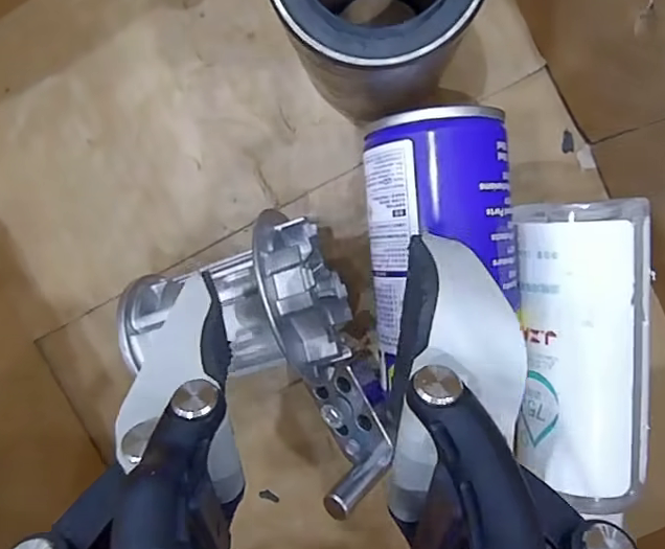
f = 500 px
Question: I'd like the distance from the camera to the spot at pixel (113, 332).
Answer: 20 centimetres

Question: How far is the spot at pixel (539, 8) away from the spot at pixel (114, 271)?
Answer: 18 centimetres

Question: Please report the distance between the lens and the spot at pixel (133, 46).
Answer: 19 centimetres

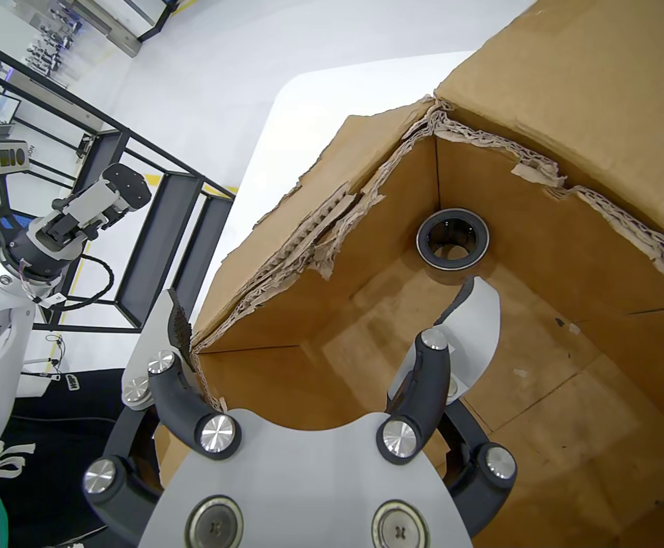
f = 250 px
Question: I'd like the distance from the camera to the spot at pixel (155, 81).
Answer: 261 centimetres

Question: How far is the spot at pixel (265, 23) away from the spot at pixel (155, 81)?
Answer: 156 centimetres

Question: Please report the distance between the lens and the spot at pixel (265, 23).
Answer: 184 centimetres

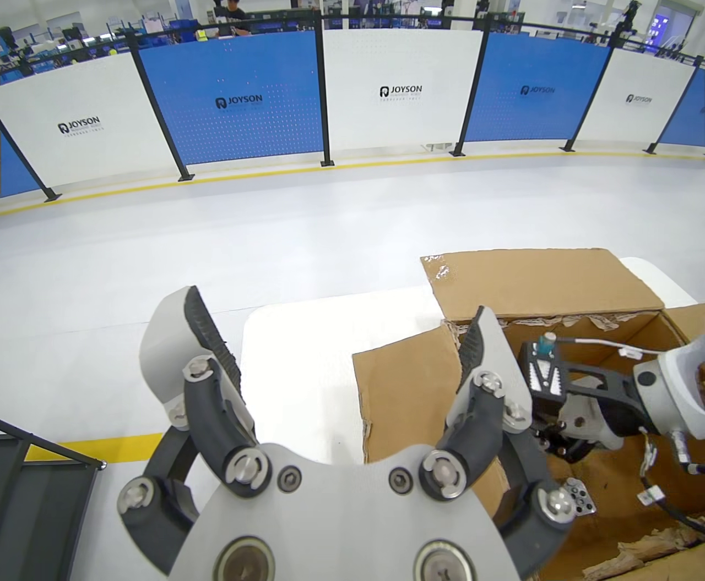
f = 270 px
Question: I'd like the distance from the camera to the spot at pixel (316, 206).
Answer: 215 centimetres

Question: How far is the spot at pixel (412, 44) away from the spot at pixel (298, 313)?
Answer: 277 centimetres

Question: Please report the distance between the lens and the spot at pixel (402, 328).
Answer: 49 centimetres

